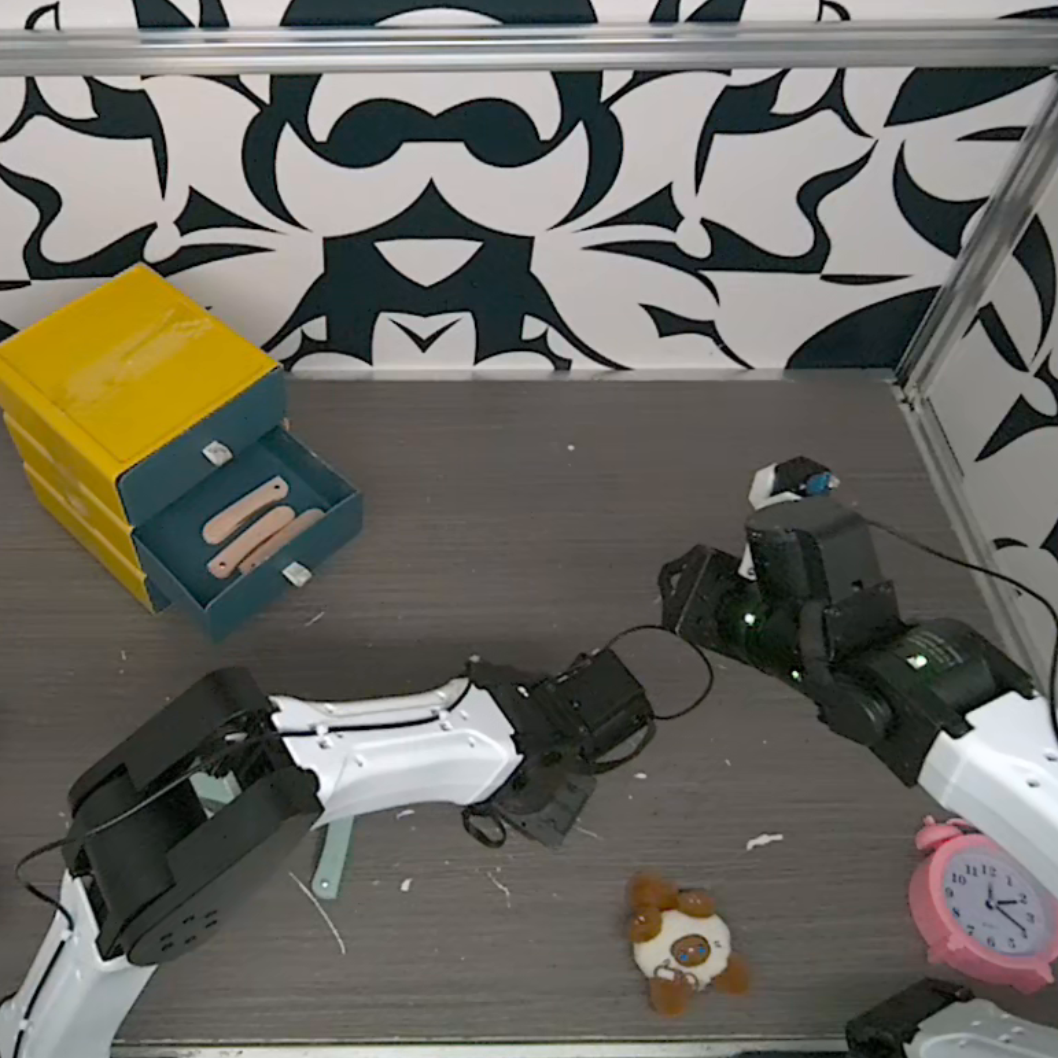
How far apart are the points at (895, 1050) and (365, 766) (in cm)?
40.9
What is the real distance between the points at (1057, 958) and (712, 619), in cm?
39.9
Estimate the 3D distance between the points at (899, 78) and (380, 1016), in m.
0.960
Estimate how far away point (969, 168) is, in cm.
105.8
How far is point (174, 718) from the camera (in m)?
0.530
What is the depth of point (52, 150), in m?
1.034
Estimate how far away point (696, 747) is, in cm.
75.1
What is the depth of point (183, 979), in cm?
82.6
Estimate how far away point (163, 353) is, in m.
0.938
